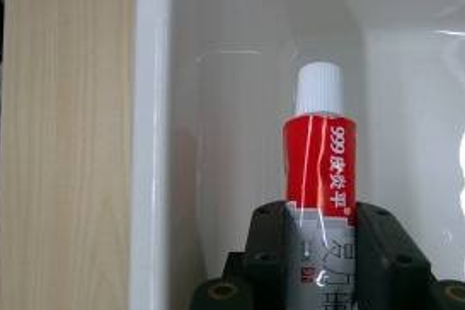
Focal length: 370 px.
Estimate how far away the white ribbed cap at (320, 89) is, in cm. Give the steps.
Real size ≈ 1.5 cm
Edges: (297, 89), (341, 89)
Size in pixels = 341 - 297 = 44 px
Distance from the camera = focal length · real size / size in pixels = 370 · 1.5 / 44 = 12.6 cm
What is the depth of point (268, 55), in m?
0.21
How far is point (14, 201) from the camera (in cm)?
21.6
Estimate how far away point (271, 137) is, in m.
0.20
